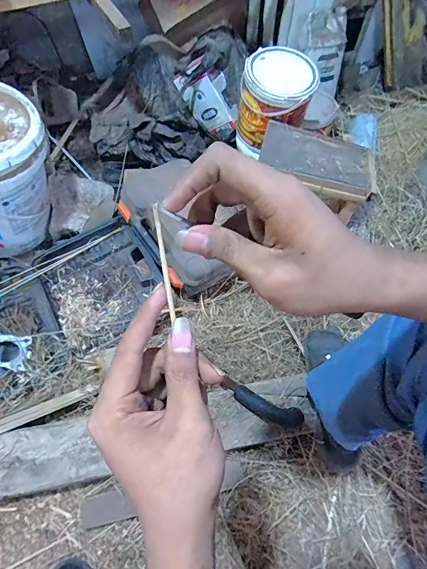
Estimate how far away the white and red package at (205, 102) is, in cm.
114.8
